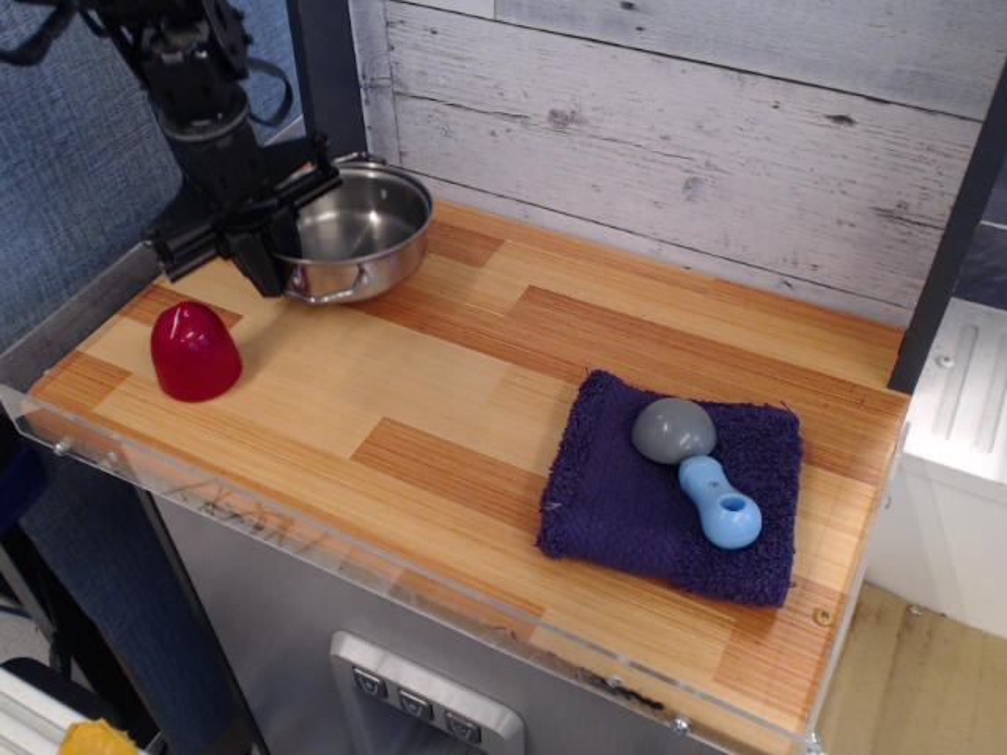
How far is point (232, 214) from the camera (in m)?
0.476
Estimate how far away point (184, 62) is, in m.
0.395
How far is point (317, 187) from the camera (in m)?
0.488
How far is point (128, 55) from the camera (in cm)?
39.4
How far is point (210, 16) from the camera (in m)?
0.381
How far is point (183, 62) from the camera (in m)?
0.395
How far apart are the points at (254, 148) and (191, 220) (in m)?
0.045
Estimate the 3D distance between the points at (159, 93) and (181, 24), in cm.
3.1
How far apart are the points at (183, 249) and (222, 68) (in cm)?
9.5
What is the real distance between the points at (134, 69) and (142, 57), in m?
0.010
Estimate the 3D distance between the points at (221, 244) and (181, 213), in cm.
2.5
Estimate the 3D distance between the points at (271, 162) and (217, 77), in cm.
6.8
